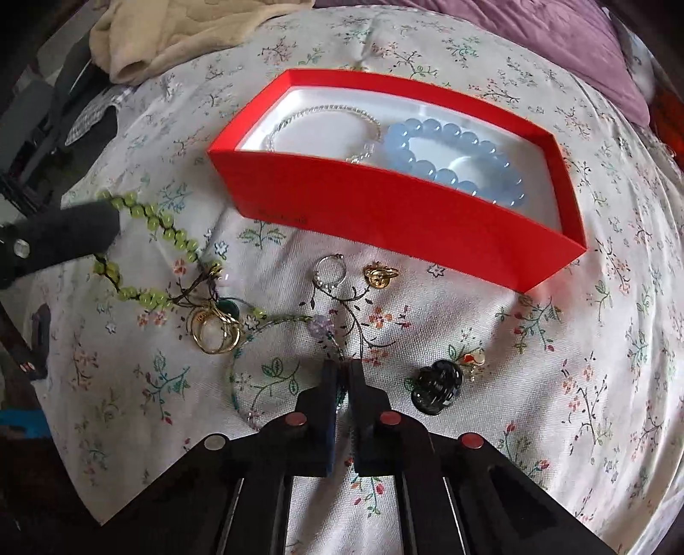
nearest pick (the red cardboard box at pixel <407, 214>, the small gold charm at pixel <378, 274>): the red cardboard box
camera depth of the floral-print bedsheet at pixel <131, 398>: 0.11 metres
